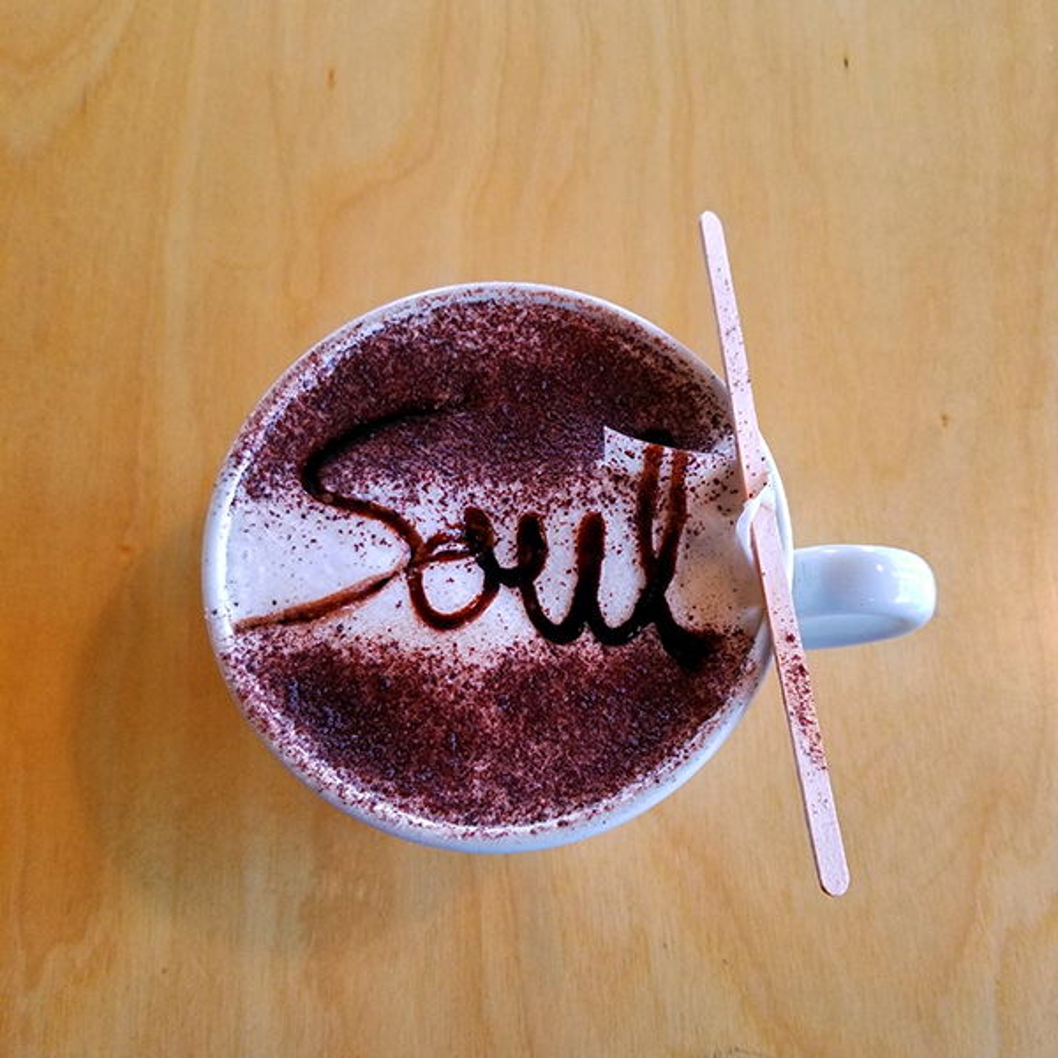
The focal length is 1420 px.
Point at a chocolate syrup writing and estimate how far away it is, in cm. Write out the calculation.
Position in the image: (528, 568)
Opposite edges: (242, 621), (672, 572)
Span in the image = sqrt((672 - 242)^2 + (621 - 572)^2) = 433 px
Real span ≈ 8.9 cm
Distance from the camera = focal length * real span / span in the image = 1420 * 8.9 / 433 = 29.2 cm
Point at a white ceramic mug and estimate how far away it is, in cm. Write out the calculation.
Position in the image: (817, 591)
Opposite edges: (208, 618), (933, 607)
Span in the image = sqrt((933 - 208)^2 + (618 - 607)^2) = 725 px
Real span ≈ 14.6 cm
Distance from the camera = focal length * real span / span in the image = 1420 * 14.6 / 725 = 28.6 cm
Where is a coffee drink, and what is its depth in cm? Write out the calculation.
Position in the image: (487, 559)
Opposite edges: (281, 755), (693, 364)
Span in the image = sqrt((693 - 281)^2 + (755 - 364)^2) = 568 px
Real span ≈ 11.7 cm
Distance from the camera = focal length * real span / span in the image = 1420 * 11.7 / 568 = 29.2 cm
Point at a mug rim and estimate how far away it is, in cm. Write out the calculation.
Position in the image: (450, 831)
Opposite edges: (334, 334), (609, 826)
Span in the image = sqrt((609 - 334)^2 + (826 - 334)^2) = 564 px
Real span ≈ 11.3 cm
Distance from the camera = focal length * real span / span in the image = 1420 * 11.3 / 564 = 28.5 cm
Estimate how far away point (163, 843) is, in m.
0.34
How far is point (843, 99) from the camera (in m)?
0.38
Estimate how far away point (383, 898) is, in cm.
33.6
